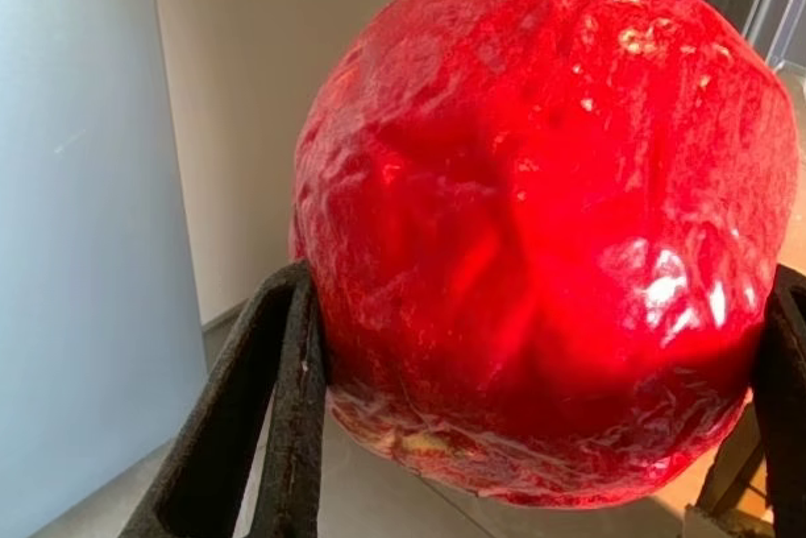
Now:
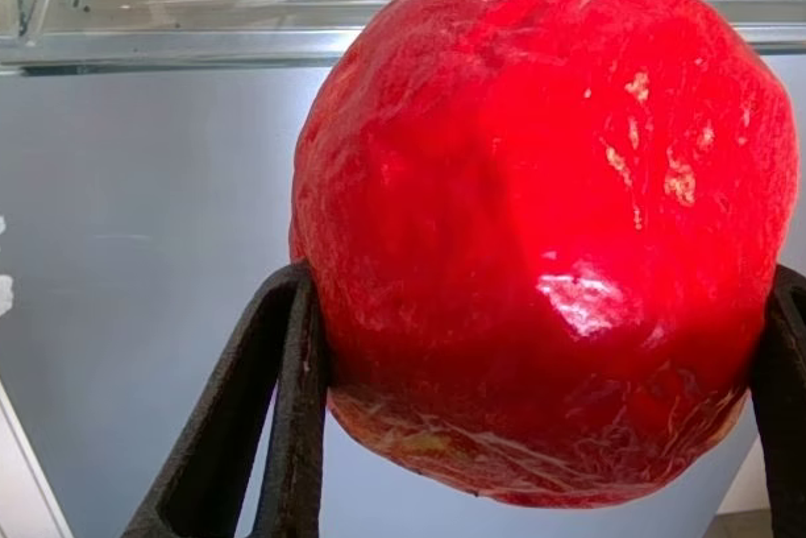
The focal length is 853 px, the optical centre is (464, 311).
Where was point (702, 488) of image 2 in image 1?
hidden
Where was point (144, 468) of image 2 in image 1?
out of view
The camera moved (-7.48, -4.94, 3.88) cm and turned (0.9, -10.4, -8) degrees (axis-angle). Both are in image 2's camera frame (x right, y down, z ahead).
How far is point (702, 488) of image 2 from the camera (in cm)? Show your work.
In image 1: hidden, so can't triangulate
Estimated depth ≈ 80.3 cm
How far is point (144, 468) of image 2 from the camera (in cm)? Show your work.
In image 1: out of view, so can't triangulate
Estimated depth ≈ 64.4 cm
